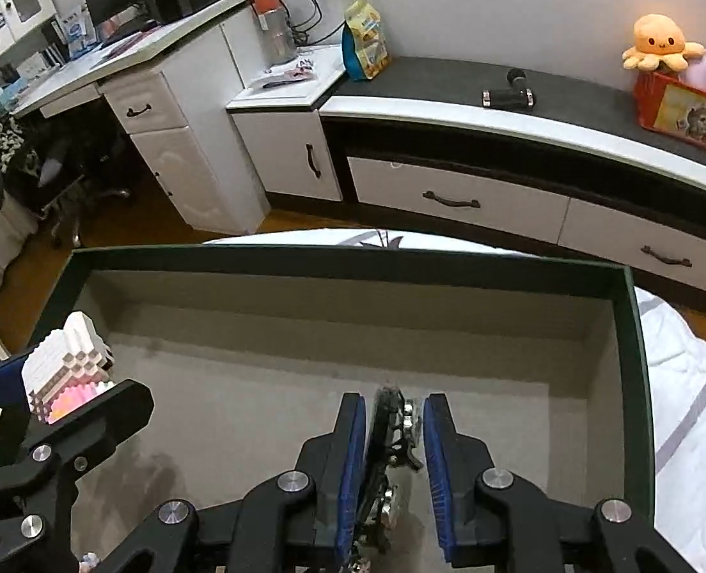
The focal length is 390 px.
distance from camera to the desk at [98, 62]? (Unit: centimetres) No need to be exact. about 88 cm
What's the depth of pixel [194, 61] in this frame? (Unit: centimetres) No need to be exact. about 87 cm
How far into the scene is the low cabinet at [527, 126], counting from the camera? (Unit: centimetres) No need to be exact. about 75 cm
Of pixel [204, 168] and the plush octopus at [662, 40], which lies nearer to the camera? the plush octopus at [662, 40]
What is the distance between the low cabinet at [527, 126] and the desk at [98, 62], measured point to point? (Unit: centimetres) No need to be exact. about 123 cm
